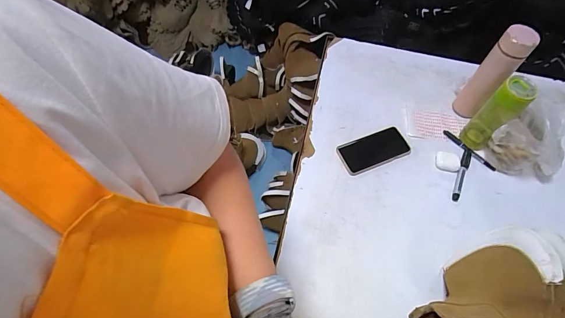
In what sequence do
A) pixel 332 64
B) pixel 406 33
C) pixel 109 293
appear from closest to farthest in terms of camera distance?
1. pixel 109 293
2. pixel 332 64
3. pixel 406 33

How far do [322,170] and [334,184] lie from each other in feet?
0.139

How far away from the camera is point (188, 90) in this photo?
0.281 meters

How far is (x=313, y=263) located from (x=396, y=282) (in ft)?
0.523

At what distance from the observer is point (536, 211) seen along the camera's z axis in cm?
70.5

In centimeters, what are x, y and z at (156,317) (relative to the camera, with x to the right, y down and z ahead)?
(-7.9, 10.0, 21.1)

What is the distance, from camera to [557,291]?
46.4 centimetres

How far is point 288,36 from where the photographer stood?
5.482 ft

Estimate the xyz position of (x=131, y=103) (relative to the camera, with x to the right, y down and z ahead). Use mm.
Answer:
(-96, -35, 214)

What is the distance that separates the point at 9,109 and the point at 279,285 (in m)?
0.233

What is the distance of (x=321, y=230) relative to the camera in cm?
66.9

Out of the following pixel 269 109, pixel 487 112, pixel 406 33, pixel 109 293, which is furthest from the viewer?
pixel 269 109

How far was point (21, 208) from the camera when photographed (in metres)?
0.158

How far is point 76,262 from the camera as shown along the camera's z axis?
0.573ft

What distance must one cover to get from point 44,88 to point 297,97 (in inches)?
57.50

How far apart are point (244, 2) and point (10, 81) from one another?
6.275 ft

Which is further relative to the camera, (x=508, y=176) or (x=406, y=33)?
(x=406, y=33)

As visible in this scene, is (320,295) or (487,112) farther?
(487,112)

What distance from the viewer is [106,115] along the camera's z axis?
7.71 inches

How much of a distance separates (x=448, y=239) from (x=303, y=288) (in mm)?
317

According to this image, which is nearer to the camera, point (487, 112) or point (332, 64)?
point (487, 112)

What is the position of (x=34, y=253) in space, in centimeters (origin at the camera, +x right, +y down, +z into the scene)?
(-11.7, 4.5, 16.0)

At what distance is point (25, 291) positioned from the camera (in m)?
0.157
